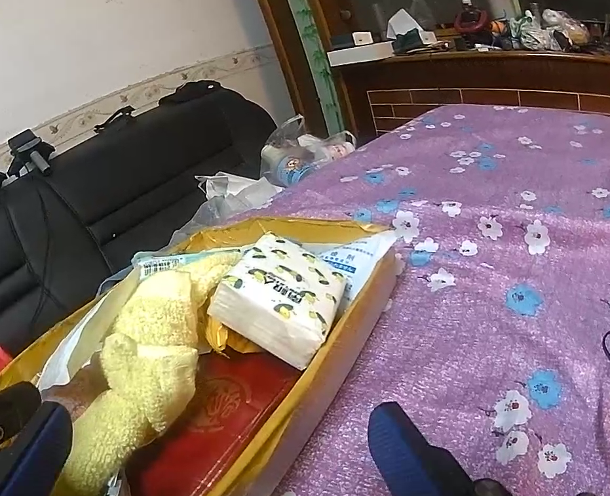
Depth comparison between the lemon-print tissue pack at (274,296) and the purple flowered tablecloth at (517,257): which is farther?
purple flowered tablecloth

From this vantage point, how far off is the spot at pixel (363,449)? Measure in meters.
0.178

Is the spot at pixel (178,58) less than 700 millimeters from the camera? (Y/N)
N

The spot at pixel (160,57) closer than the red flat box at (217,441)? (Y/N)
N

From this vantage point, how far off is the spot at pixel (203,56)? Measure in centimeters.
159.6

